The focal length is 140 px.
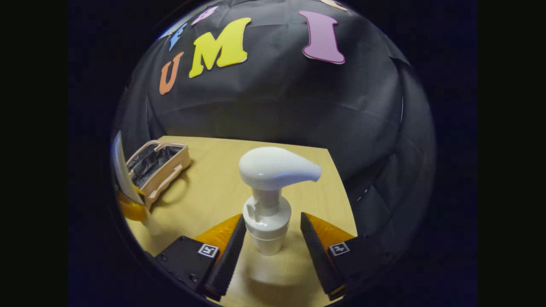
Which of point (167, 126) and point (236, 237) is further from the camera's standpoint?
point (167, 126)

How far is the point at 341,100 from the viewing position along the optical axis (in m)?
0.425

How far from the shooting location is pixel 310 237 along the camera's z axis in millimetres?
102

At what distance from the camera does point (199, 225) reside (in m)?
0.229

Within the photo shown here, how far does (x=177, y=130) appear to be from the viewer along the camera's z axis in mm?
706

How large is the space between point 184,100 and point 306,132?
0.662m

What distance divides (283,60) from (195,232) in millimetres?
636

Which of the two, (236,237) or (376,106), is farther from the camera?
(376,106)

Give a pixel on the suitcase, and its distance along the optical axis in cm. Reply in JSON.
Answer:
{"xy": [159, 171], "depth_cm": 27.3}

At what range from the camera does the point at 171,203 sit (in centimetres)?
27.0

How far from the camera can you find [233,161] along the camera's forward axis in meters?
0.452

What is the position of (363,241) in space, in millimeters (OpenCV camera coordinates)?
(65, 70, 63)

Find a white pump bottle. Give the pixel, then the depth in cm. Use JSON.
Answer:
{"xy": [266, 204], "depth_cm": 10.3}

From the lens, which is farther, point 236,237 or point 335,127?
point 335,127

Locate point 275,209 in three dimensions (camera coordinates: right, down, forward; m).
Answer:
(0.001, 0.054, 0.112)

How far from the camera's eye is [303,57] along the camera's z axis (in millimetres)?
352

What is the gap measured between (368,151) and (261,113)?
0.512m

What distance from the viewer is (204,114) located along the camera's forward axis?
1.876 ft

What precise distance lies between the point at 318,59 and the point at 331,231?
1.763 ft
